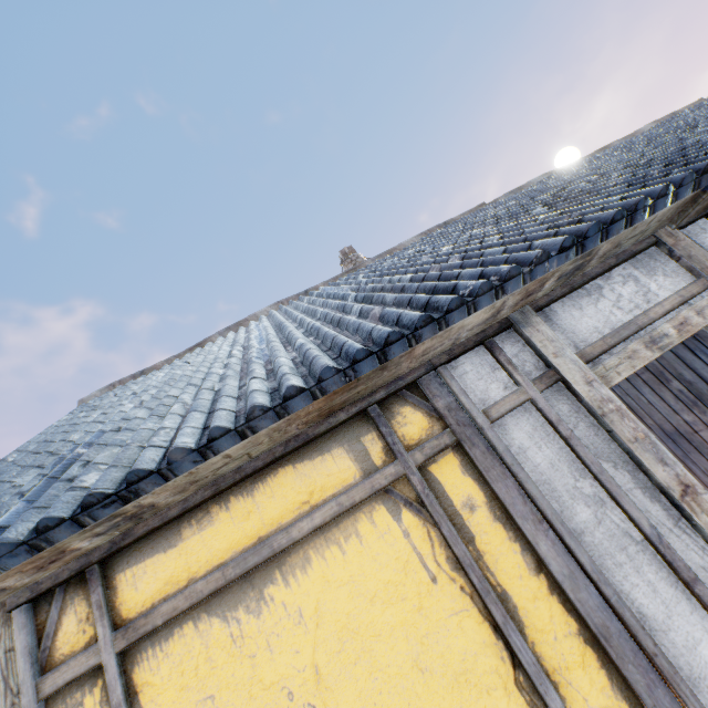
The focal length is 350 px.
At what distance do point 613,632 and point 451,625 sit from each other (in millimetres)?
753

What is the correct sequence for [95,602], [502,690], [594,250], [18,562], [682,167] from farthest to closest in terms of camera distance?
1. [682,167]
2. [594,250]
3. [95,602]
4. [502,690]
5. [18,562]

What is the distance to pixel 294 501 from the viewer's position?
2.05 metres

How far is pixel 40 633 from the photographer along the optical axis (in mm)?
1844

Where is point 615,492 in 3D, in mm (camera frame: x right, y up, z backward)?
(1437, -763, -1944)

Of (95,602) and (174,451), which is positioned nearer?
(174,451)

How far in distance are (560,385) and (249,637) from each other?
2267mm

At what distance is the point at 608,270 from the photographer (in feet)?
8.46

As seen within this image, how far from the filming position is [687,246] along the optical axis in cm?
259

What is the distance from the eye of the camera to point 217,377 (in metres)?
2.83

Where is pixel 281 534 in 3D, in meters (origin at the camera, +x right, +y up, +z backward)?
(-0.40, -1.00, -1.95)

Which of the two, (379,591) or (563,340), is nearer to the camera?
(379,591)

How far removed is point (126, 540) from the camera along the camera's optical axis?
77.5 inches

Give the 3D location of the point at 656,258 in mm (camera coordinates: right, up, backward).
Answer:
(2255, 713, -2639)

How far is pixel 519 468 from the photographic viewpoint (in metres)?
2.03

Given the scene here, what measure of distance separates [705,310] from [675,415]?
2.25m

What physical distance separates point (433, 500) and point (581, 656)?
937mm

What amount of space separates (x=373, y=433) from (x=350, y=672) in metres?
1.16

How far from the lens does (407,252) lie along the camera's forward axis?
5.39m

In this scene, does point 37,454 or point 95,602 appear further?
point 37,454

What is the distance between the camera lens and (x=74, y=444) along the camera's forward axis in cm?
271

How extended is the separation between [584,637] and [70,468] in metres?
2.85

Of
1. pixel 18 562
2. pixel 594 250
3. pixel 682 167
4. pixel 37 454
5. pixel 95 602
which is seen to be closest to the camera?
pixel 18 562
